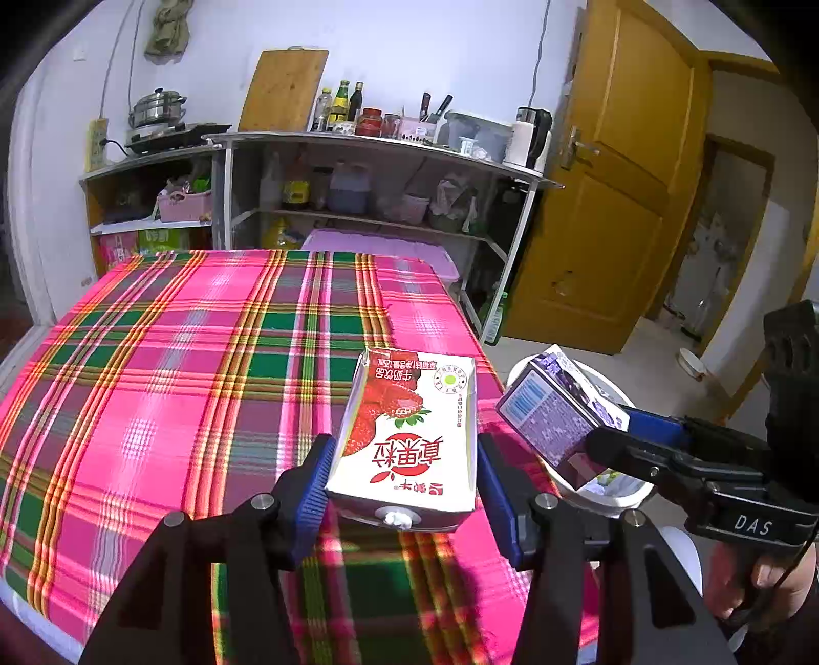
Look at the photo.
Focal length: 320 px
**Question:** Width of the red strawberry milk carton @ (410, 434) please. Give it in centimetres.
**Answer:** around 5.0 cm

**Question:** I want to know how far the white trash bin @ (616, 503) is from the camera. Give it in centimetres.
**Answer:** around 24.4 cm

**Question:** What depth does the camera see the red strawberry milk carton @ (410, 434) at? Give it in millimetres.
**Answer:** around 111 mm

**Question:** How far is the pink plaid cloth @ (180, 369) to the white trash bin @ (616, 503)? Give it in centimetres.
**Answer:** around 44.7 cm

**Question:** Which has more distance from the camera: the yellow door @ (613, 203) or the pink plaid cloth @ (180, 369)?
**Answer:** the yellow door

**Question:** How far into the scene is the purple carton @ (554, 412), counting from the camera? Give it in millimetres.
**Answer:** around 145 mm

